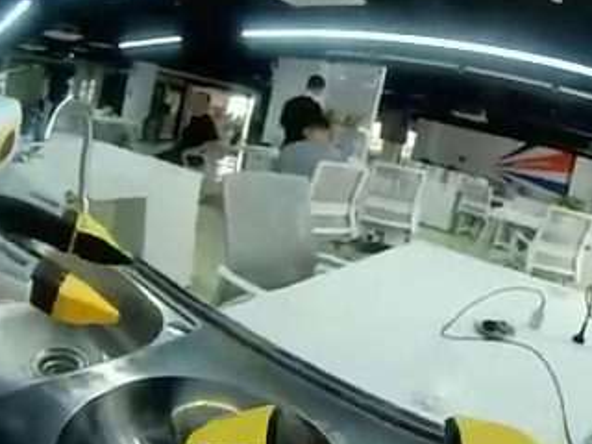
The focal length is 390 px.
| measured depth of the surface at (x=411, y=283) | 1.02 m |
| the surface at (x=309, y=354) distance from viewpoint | 0.61 m |
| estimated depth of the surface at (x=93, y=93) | 5.33 m |
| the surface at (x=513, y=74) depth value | 4.01 m |
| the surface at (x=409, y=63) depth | 4.36 m |
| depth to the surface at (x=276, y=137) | 4.73 m |
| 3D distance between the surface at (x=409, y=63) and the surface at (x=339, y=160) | 2.46 m |
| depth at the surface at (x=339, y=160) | 2.71 m |
